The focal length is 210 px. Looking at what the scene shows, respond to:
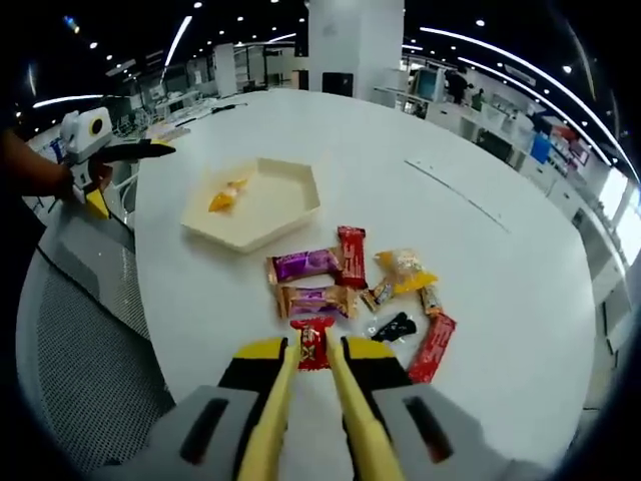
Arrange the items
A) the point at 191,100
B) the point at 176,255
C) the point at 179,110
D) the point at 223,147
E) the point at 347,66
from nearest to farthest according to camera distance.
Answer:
the point at 176,255, the point at 223,147, the point at 179,110, the point at 347,66, the point at 191,100

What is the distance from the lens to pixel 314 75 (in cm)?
246.6

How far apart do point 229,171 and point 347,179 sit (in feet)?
0.707

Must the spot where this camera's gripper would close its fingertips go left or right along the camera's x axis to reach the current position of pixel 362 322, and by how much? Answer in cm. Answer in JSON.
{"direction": "right", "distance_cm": 3.5}

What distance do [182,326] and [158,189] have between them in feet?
1.159

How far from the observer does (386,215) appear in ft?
1.009

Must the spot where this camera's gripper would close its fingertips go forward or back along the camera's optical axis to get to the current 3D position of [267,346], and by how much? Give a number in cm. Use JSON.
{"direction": "back", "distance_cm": 3.6}

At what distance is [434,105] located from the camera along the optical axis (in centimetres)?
160.0

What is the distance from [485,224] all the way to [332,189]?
0.998 ft

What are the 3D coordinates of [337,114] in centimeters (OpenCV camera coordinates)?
(8.2, -51.5, 71.2)

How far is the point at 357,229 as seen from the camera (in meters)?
0.273

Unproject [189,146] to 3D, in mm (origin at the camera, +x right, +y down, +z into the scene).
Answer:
(-406, -317, 533)

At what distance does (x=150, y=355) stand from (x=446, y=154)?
0.800 m

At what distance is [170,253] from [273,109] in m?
0.825

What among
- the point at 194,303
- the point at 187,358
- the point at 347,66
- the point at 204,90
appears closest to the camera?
the point at 187,358

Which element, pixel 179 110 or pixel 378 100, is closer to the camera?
pixel 179 110

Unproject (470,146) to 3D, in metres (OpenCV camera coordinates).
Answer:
(0.645, -0.414, 0.634)

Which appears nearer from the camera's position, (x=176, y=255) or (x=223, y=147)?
(x=176, y=255)

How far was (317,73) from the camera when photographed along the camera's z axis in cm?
241.0

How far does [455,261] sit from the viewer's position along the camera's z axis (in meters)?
0.250

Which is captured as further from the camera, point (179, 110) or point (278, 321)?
point (179, 110)

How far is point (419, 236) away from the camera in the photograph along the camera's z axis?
28.0cm

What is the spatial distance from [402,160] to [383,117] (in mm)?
449

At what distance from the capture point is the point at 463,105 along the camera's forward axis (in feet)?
9.136

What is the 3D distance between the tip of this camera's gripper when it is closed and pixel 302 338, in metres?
0.021

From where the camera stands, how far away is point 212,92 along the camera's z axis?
4.260 meters

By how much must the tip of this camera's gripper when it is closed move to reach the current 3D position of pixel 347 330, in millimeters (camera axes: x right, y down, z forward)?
(19, 28, 66)
